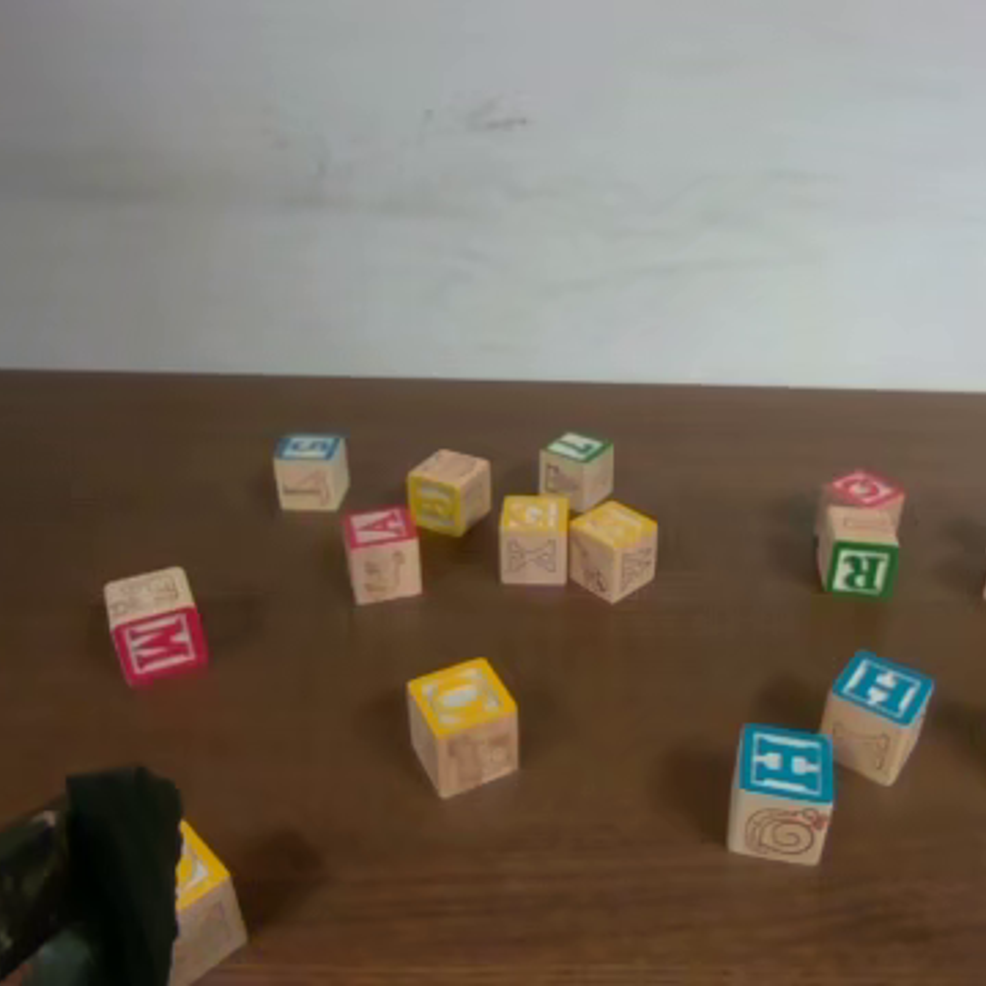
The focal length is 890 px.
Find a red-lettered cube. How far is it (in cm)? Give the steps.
Pixel: (154, 614)
Edge pixels: (141, 576), (169, 674)
Size in pixels = √((169 − 141)² + (674 − 576)²) = 102 px
Real size ≈ 4.0 cm
Distance from the camera = focal length × real size ÷ size in pixels = 890 × 4.0 ÷ 102 = 34.9 cm
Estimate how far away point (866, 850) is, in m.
0.297
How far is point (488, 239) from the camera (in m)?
0.574
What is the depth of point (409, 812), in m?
0.302
